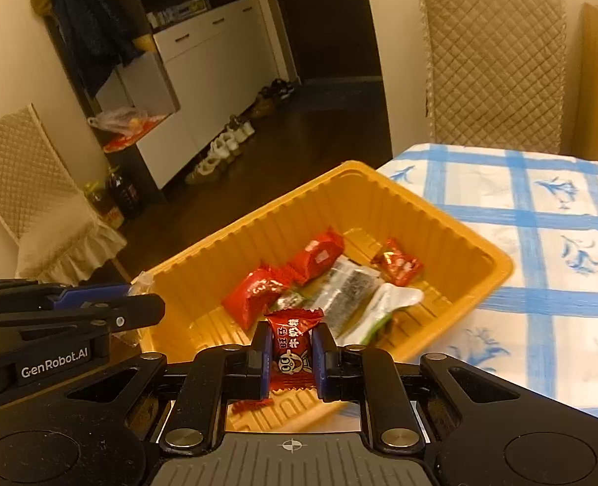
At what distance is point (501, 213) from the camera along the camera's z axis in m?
0.38

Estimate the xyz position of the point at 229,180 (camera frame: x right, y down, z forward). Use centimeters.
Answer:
(-40.3, -35.8, 208.3)

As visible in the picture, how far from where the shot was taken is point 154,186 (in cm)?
195.7

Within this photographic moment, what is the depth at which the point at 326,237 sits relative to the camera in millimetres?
366

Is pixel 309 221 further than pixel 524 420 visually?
Yes

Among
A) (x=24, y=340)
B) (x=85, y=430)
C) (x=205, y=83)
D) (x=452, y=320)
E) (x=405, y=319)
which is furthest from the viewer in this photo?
(x=205, y=83)

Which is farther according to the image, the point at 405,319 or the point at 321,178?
the point at 321,178

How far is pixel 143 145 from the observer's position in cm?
182.1

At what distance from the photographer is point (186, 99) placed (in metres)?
2.03

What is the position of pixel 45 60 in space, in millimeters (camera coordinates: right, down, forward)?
(-1340, -968, 1428)

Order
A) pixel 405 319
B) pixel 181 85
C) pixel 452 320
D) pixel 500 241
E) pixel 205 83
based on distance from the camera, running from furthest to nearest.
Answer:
pixel 205 83 → pixel 181 85 → pixel 500 241 → pixel 405 319 → pixel 452 320

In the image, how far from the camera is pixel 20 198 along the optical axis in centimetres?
136.0

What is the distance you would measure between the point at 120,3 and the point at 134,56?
1.127ft

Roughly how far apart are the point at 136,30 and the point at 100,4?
0.28 metres

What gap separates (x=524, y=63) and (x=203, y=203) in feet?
5.48

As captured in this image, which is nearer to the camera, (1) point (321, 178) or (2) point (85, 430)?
(2) point (85, 430)

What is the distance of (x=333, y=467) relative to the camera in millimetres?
50

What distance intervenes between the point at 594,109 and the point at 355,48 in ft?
7.25

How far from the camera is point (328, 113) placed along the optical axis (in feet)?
8.12

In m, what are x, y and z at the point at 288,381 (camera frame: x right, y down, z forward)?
(-0.004, 0.052, 0.131)

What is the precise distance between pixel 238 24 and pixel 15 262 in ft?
7.03

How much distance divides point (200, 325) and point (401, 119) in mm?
1212

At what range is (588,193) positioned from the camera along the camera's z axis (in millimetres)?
359
